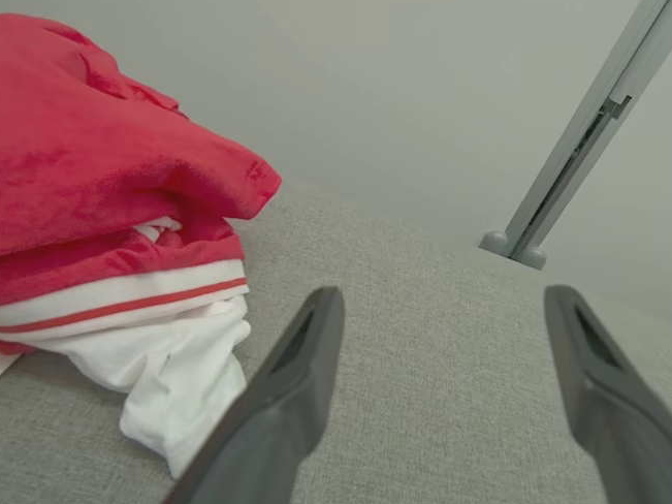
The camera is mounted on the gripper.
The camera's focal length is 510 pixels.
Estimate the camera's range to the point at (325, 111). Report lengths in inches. I'd say 28.6 inches.
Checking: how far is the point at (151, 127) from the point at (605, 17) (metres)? I'd say 0.604 metres.
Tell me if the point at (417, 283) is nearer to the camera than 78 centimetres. yep
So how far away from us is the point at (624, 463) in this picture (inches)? Estimated at 2.4 inches.
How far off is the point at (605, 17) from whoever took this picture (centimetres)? I'd say 59.1 centimetres.
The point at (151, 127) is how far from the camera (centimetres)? It's 22.5 centimetres away.
